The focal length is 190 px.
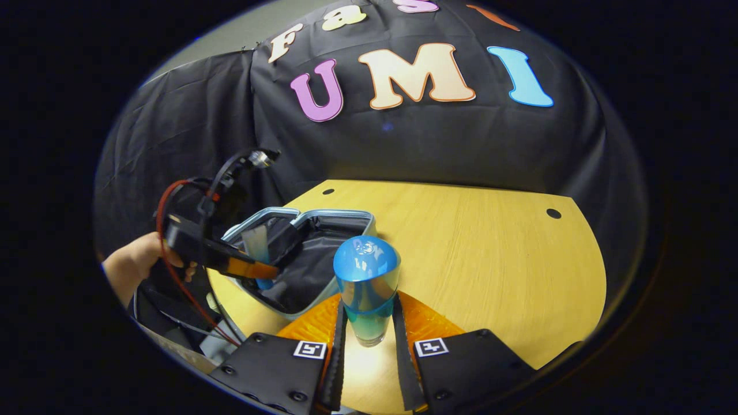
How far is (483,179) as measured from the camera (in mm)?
569

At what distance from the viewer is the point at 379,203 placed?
2.036 feet

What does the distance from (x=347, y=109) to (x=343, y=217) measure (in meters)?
0.490

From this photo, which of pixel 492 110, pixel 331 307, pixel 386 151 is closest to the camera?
pixel 331 307

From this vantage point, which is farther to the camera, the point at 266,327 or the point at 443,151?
the point at 443,151

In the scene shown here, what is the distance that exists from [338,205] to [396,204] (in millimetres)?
214

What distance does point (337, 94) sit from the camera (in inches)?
22.87

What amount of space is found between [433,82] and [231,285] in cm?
93.4

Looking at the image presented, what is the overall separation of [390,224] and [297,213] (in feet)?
0.907

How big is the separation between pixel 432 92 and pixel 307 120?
0.546m

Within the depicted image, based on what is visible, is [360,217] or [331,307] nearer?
[331,307]

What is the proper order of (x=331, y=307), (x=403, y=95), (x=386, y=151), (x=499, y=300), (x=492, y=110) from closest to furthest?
(x=331, y=307) → (x=499, y=300) → (x=492, y=110) → (x=403, y=95) → (x=386, y=151)

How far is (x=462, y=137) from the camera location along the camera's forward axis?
1.687ft

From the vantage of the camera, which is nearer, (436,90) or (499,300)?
(499,300)

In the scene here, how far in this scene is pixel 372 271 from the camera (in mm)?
88

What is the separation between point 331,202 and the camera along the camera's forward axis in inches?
27.37

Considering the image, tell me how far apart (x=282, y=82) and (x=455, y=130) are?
2.756 ft

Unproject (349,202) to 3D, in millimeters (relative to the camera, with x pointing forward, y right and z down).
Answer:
(674, -73, -43)

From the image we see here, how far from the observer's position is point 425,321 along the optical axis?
0.295ft

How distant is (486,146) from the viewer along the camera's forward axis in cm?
49.3

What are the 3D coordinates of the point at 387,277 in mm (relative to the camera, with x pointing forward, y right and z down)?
(92, 9, 39)

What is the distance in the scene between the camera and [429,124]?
1.764 feet

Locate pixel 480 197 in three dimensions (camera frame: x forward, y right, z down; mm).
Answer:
(539, 372, -57)
